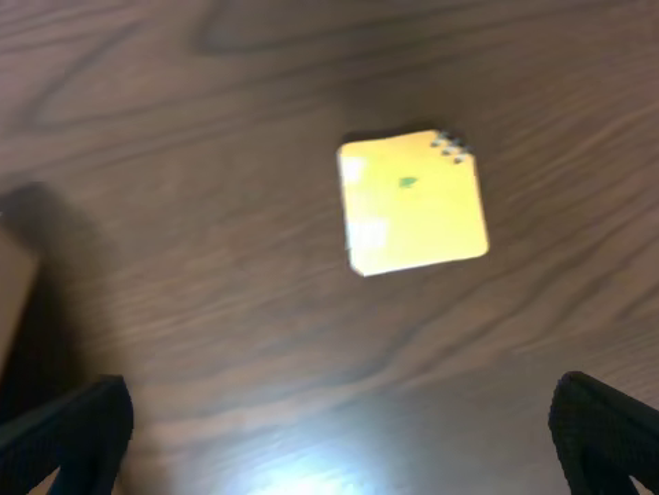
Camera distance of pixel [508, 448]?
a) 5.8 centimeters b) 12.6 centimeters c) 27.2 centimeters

c

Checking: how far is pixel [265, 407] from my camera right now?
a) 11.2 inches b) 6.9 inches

a

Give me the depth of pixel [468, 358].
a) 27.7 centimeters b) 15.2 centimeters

a

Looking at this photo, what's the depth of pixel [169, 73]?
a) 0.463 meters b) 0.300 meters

b

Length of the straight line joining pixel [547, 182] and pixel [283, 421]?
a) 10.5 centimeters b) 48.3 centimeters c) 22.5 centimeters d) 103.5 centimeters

c

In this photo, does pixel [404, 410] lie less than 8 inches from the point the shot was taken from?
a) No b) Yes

a

